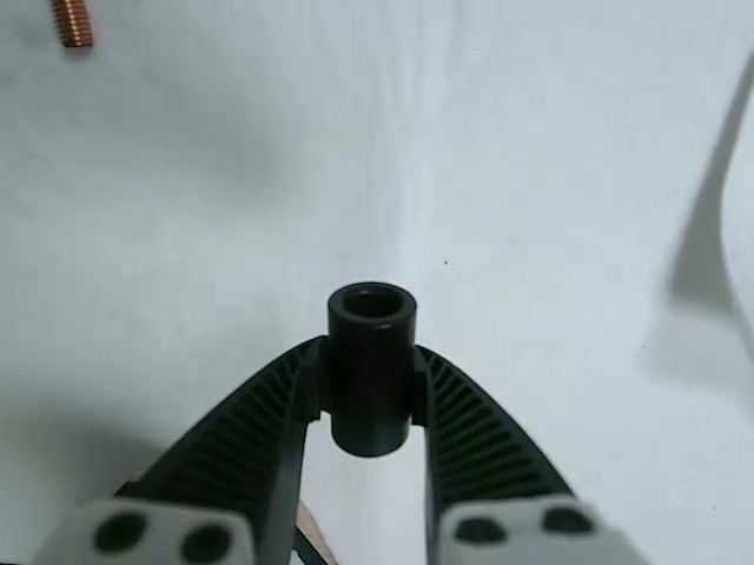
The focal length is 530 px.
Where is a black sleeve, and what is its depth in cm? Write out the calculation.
Position in the image: (374, 366)
Opposite edges: (361, 456), (377, 282)
Span in pixels = sqrt((377 - 361)^2 + (456 - 282)^2) = 175 px
Physical span: about 4.5 cm
Distance = focal length * physical span / span in pixels = 530 * 4.5 / 175 = 13.6 cm
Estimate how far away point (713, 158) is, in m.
0.188
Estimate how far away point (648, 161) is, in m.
0.188
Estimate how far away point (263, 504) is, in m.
0.082
